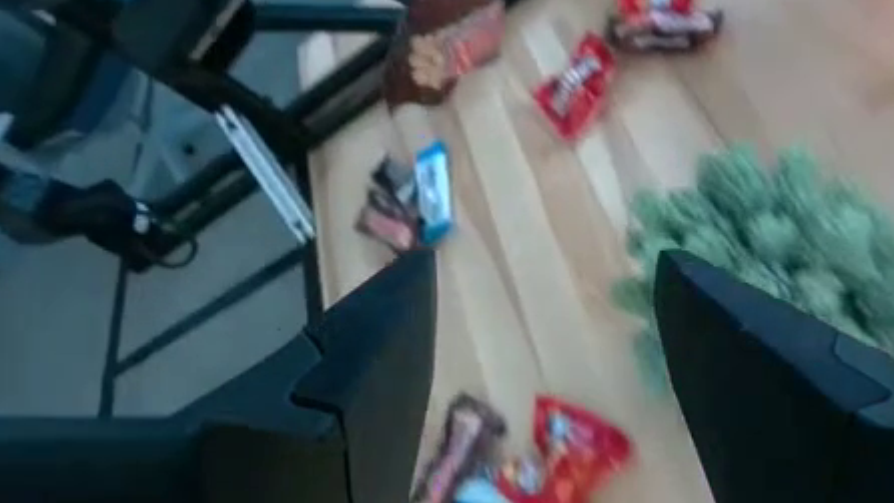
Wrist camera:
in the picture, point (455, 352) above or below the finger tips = below
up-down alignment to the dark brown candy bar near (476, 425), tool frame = 0.26 m down
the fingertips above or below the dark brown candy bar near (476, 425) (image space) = above
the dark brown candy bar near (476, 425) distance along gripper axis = 0.26 m
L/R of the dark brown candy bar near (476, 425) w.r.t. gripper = left
